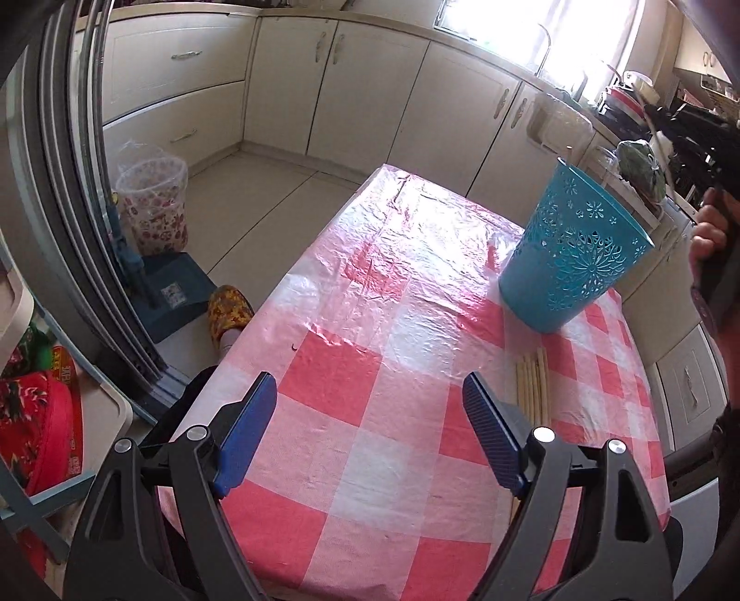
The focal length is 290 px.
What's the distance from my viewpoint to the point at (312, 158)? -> 46.5 inches
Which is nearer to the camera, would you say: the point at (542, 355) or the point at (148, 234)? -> the point at (542, 355)
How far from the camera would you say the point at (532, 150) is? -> 34.4 inches
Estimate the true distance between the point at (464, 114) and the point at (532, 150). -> 12.0 inches
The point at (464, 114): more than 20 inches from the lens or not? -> yes
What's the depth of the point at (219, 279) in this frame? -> 28.9 inches
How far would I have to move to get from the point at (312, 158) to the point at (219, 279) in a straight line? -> 30.1 inches
